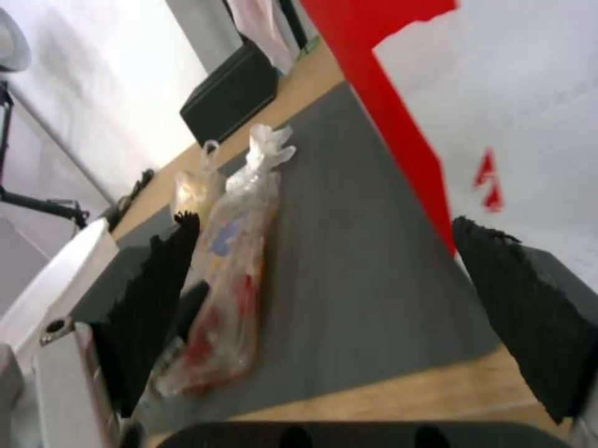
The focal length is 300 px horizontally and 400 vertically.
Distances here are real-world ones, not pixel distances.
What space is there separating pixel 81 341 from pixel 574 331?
11.6 centimetres

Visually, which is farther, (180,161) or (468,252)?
(180,161)

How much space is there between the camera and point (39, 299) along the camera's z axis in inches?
19.63

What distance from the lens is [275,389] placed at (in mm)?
229

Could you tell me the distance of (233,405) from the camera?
0.246 metres

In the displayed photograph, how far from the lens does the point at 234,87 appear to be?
64.8 cm

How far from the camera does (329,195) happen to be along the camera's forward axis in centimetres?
33.4

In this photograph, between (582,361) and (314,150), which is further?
(314,150)

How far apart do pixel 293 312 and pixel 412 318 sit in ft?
0.338

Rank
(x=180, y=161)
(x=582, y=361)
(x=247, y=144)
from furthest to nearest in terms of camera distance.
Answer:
(x=180, y=161)
(x=247, y=144)
(x=582, y=361)

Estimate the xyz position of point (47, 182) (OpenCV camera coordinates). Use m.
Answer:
(-0.827, -0.098, 0.979)

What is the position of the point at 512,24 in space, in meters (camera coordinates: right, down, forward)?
(0.068, -0.048, 0.097)

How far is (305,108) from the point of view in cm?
52.0

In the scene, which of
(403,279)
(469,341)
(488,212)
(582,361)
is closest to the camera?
(582,361)

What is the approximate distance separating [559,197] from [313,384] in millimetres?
162

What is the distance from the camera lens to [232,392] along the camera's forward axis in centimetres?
25.5

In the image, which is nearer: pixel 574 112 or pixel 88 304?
pixel 88 304

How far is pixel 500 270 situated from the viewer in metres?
0.095

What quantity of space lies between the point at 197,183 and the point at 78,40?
2.028 ft

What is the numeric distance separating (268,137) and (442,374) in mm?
321

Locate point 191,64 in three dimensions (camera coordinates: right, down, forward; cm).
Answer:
(-28.4, -30.9, 78.8)

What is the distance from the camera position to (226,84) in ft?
2.121

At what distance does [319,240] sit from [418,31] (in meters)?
0.203
